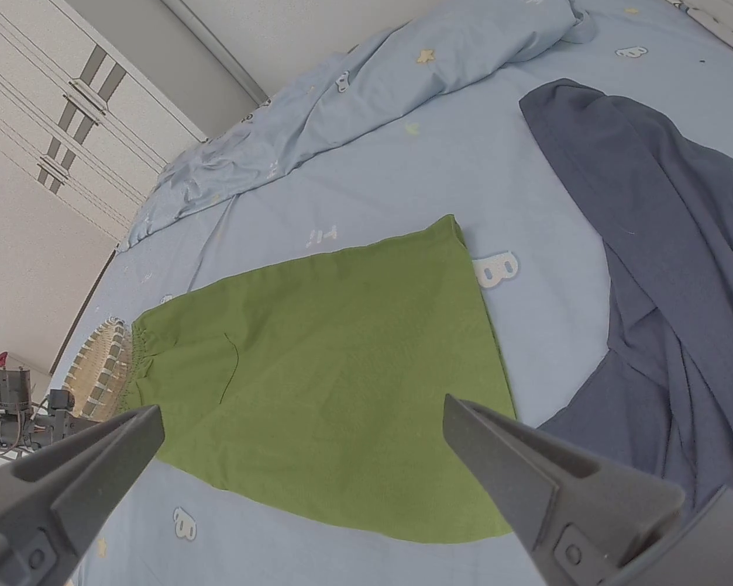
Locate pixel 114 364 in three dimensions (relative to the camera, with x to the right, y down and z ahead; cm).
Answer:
(-43.3, 14.0, 41.4)

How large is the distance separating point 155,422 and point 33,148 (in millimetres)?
2388

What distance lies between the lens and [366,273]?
326 millimetres

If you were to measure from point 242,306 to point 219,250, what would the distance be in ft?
0.817

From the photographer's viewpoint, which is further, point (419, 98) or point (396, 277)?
point (419, 98)

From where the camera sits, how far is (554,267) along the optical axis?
25.1 cm

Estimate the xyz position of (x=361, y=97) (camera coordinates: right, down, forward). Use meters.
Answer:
(0.004, -0.351, 0.488)

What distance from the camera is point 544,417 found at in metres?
0.203

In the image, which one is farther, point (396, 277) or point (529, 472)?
point (396, 277)

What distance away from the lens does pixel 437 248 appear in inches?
11.87

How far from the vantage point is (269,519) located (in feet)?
0.795

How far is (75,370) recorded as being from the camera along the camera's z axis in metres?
0.503

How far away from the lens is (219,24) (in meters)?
1.019

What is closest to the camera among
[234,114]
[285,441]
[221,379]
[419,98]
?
[285,441]

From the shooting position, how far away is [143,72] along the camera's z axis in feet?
2.635

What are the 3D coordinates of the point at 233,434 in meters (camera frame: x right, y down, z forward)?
(-0.125, 0.144, 0.269)

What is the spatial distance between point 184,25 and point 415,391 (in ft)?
6.009

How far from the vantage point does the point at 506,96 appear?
0.374 meters

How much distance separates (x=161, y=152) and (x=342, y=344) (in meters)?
1.491

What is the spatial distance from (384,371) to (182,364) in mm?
290

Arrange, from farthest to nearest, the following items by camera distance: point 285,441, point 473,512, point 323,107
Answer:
point 323,107
point 285,441
point 473,512

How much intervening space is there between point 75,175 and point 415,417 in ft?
7.452
